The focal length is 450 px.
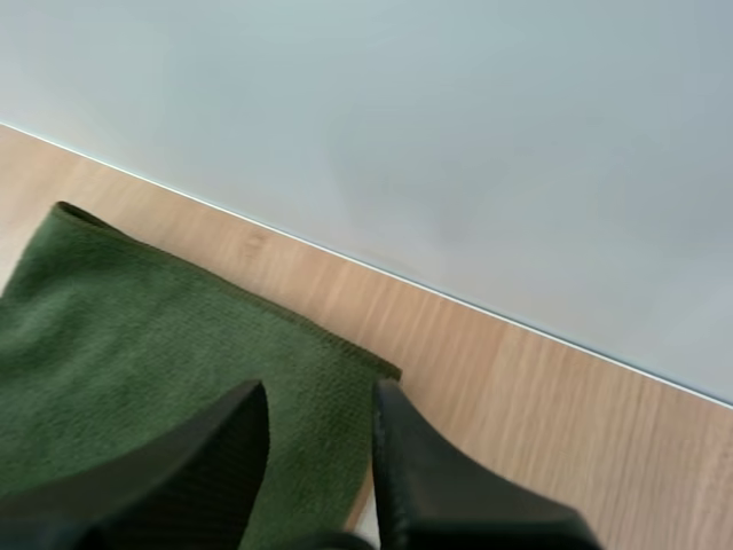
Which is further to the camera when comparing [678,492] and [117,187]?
[117,187]

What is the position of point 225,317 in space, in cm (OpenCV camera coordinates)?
(-6.9, 1.8, 20.8)

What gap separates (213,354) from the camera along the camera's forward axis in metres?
0.201

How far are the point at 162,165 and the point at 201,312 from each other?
0.280ft

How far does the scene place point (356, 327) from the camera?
0.676ft

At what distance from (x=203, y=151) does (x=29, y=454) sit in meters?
0.149

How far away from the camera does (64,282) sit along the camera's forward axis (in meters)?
0.207

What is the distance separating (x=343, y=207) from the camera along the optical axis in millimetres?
191

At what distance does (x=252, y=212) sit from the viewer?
0.756ft

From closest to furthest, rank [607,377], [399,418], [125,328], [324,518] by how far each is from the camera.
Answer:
[399,418] → [324,518] → [607,377] → [125,328]

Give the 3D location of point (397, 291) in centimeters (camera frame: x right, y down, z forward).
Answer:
(1.2, 0.6, 21.1)

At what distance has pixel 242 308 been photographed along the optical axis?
0.205m

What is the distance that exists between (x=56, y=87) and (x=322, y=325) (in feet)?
0.587

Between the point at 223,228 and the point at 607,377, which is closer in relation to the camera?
the point at 607,377

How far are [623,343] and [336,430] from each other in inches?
4.80

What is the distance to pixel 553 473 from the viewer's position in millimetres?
172

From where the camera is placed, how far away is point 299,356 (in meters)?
0.191

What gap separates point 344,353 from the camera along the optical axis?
0.187 m

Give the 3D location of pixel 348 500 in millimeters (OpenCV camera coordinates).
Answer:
(-9, 84, 168)

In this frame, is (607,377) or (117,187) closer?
(607,377)

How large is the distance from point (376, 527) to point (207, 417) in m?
0.111

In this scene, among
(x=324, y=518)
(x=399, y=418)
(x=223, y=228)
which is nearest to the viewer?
(x=399, y=418)

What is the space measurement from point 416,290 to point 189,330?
10.8 centimetres
